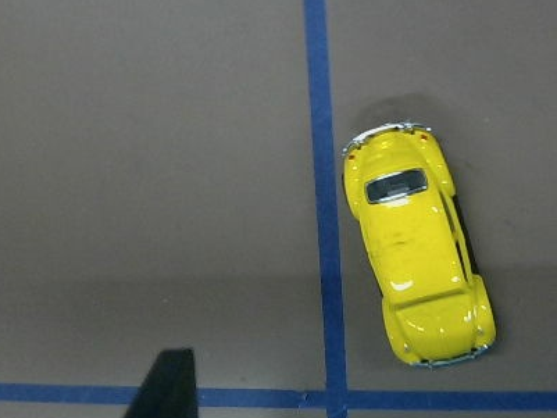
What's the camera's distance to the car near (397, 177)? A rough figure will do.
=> 273 mm or so.
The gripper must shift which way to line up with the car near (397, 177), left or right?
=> Looks like right.
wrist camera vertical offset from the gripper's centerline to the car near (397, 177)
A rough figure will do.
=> Estimate: 27 mm up.
